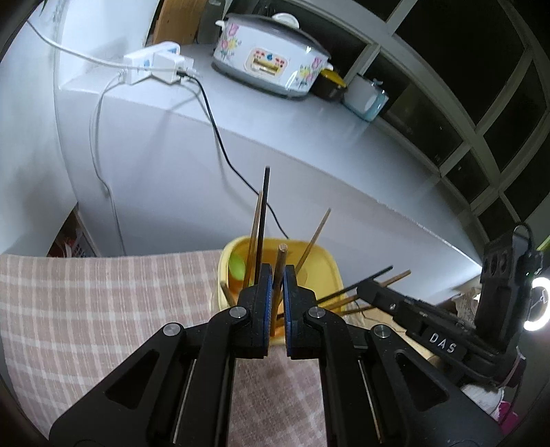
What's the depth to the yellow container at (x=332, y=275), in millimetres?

Approximately 253 millimetres.

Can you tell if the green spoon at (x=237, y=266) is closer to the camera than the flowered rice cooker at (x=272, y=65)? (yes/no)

Yes.

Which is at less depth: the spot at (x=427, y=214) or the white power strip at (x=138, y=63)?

The white power strip at (x=138, y=63).

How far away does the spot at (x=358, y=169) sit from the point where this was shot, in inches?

Approximately 14.1 inches.

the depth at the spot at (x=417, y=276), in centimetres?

Approximately 54.1 centimetres.

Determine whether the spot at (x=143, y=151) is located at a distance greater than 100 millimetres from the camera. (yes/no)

Yes.

